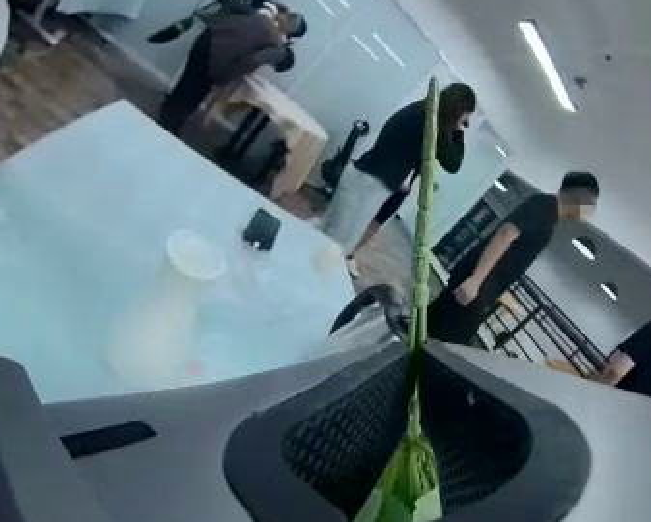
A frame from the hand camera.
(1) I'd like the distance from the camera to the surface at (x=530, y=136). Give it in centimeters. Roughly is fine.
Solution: 349 centimeters
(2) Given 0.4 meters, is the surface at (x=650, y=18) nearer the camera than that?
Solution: no
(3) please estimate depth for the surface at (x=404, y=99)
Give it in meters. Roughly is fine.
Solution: 3.13 meters
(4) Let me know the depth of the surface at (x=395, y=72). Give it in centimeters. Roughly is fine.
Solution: 293 centimeters
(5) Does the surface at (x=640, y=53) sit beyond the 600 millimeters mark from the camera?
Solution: yes
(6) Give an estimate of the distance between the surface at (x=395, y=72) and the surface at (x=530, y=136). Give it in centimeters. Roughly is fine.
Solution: 249 centimeters
